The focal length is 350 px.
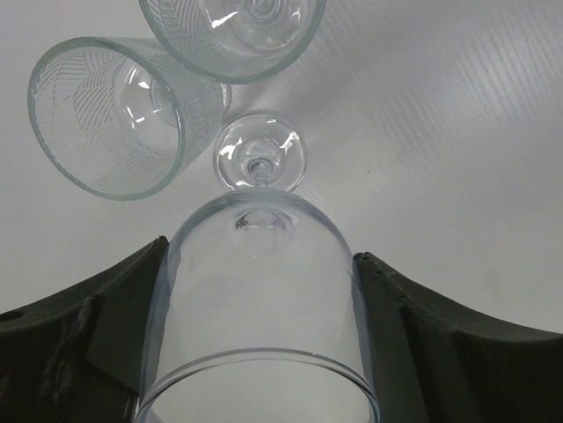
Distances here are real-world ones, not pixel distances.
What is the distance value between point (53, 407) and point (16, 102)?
0.280 metres

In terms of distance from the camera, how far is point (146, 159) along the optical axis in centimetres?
20.5

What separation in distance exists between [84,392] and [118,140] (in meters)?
0.163

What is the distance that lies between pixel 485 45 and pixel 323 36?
0.103 m

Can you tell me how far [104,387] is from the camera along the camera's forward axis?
75 millimetres

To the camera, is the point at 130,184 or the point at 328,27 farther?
the point at 328,27

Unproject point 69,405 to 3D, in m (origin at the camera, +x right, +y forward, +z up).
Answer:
(-0.041, 0.066, -0.037)

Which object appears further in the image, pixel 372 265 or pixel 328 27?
pixel 328 27

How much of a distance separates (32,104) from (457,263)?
30.6 centimetres

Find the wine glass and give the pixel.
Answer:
(264,308)

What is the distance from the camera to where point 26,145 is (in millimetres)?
274

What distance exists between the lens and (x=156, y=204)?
288 mm

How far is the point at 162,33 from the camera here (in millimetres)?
126

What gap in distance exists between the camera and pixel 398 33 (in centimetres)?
21.7

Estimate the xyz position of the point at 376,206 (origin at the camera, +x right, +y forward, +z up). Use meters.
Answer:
(0.074, 0.273, 0.007)

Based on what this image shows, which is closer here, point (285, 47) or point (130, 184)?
point (130, 184)

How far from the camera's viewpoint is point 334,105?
0.789ft

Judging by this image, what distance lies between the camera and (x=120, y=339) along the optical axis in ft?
0.281
